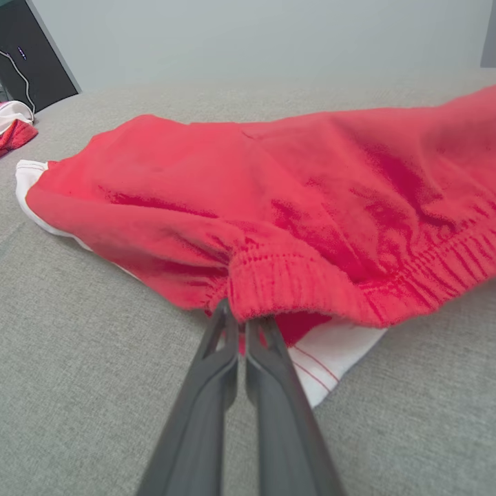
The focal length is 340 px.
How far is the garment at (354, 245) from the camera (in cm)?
13.9
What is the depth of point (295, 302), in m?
0.096
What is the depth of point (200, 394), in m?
0.069
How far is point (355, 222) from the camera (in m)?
0.129
